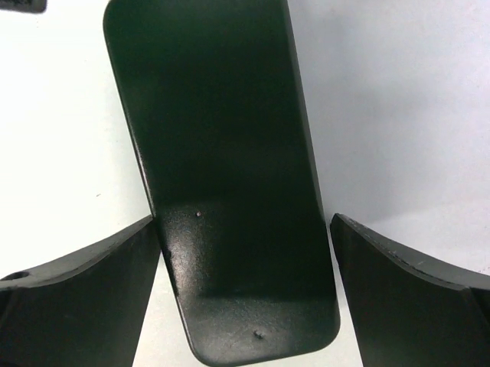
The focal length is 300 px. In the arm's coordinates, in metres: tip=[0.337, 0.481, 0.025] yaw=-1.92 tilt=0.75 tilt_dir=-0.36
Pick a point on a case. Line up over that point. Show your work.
Case: at (222, 176)
Spot straight below the gripper: (246, 219)
Offset right in the picture ≈ -0.010 m
Offset up in the picture ≈ 0.024 m
Picture right, in the arm's axes = (cos(yaw), sin(yaw)) = (cos(-1.92), sin(-1.92)) = (-0.342, -0.940)
Picture up, in the arm's axes = (-sin(yaw), cos(yaw)) = (0.940, -0.342)
Move = offset right × picture right + offset up × picture up = -0.010 × (-0.342, -0.940) + 0.024 × (0.940, -0.342) = (0.026, 0.001) m
Target = tip + move = (0.337, 0.481) + (0.026, 0.001) = (0.363, 0.482) m
Length of the move = √(0.026² + 0.001²) = 0.026 m
Already lined up (within 0.02 m)? 0.026 ≥ 0.02, so no
